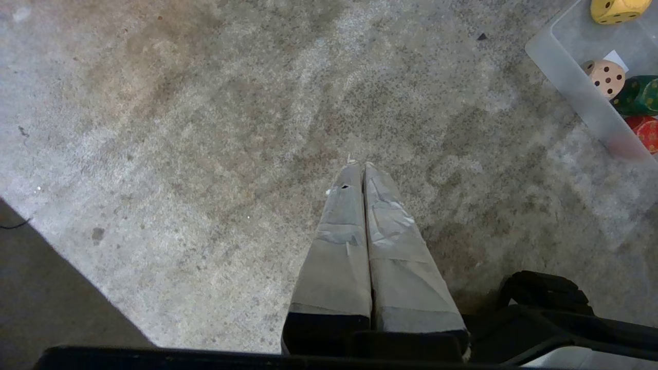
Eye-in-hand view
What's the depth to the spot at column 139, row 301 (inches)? 21.8
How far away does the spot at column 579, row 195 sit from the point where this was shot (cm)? 53.7
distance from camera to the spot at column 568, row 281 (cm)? 47.7
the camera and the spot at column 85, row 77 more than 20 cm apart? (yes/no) yes
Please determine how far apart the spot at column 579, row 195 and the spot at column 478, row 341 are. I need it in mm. 334
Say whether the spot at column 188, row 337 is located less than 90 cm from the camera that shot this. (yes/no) yes
